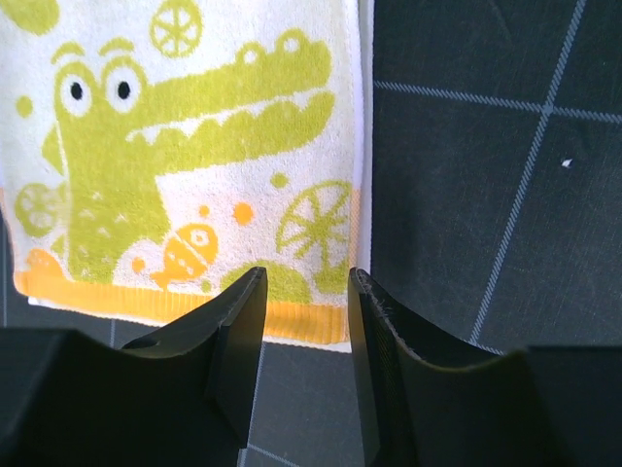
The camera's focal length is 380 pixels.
camera-to-point (253, 146) distance - 19.1 centimeters
depth of point (272, 365) - 21.8 centimeters
point (375, 317) compared to point (261, 166), nearer - point (375, 317)
lens-to-point (560, 332) distance - 16.6 centimeters
